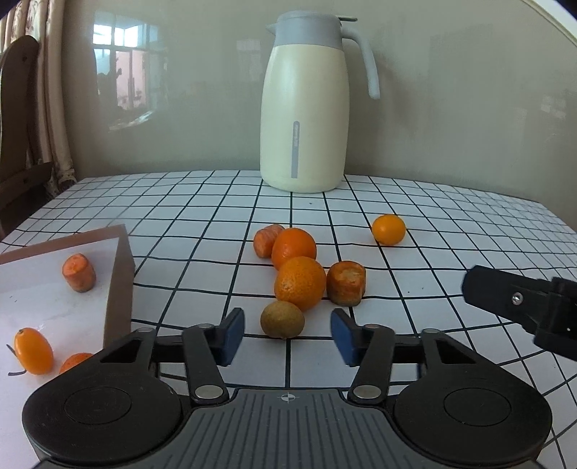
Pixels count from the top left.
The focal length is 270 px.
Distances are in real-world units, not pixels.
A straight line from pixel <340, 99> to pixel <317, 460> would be 0.385 m long.
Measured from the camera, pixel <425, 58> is 0.367 m away.
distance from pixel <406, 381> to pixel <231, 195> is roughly 0.320 m
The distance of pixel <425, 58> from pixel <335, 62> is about 0.239 m.
